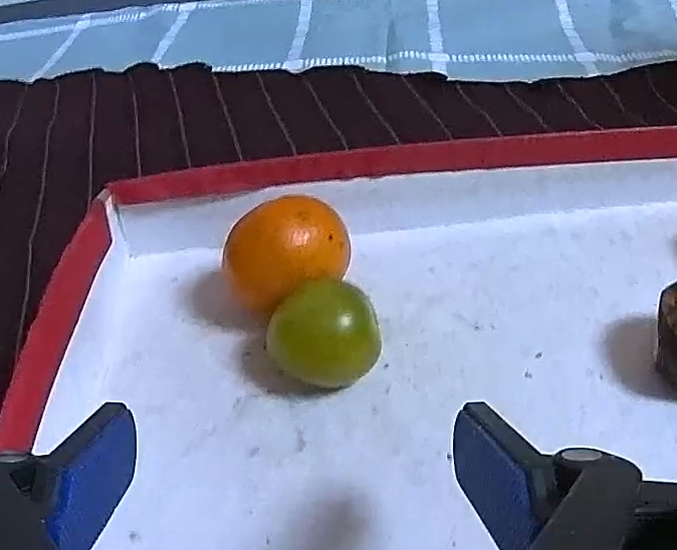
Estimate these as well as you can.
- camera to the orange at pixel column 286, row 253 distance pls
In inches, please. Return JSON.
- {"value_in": 9.3}
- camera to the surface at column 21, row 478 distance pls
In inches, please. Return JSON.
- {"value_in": 3.9}
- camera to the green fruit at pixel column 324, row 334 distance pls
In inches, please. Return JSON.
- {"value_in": 8.7}
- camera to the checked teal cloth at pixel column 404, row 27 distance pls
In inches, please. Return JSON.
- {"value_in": 18.9}
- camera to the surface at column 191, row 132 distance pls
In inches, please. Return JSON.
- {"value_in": 14.8}
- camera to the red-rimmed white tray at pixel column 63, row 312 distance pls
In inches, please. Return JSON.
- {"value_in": 9.2}
